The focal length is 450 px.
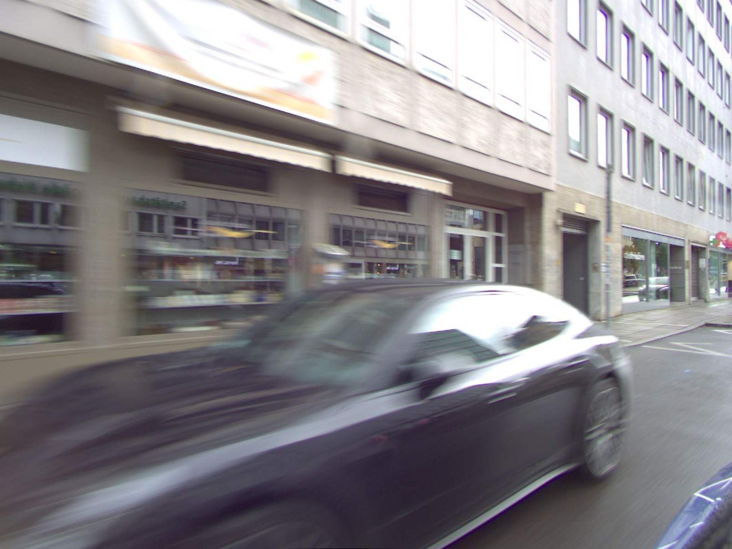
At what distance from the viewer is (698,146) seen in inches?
889

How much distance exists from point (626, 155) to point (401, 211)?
40.9 feet

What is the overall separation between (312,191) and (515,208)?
22.8ft

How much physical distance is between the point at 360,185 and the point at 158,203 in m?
6.50

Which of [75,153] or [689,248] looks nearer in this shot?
[75,153]

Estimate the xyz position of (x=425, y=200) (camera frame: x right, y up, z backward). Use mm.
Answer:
(1186, 1447, -9241)

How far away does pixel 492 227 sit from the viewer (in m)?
11.9

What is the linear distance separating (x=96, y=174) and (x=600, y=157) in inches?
559

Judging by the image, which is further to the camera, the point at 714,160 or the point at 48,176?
the point at 714,160

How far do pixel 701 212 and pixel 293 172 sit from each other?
23.5 m

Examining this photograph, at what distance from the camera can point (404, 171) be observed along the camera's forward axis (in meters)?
8.19

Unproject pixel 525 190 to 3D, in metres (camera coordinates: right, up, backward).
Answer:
(4.10, 2.09, -11.93)

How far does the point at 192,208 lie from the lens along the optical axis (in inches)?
490

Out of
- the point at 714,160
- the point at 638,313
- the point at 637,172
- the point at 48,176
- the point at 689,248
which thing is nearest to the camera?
the point at 48,176

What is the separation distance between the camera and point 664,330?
12035 mm

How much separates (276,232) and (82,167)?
3.13 meters

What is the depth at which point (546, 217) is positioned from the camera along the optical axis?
39.3 ft

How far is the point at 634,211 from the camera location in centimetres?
1642

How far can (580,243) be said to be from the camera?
15028 mm

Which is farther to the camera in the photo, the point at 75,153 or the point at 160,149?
the point at 160,149

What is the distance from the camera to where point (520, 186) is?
11404mm

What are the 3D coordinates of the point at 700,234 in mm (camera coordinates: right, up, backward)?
(15815, 1862, -22342)

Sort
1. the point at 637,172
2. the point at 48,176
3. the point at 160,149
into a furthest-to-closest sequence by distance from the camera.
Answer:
the point at 637,172 → the point at 160,149 → the point at 48,176
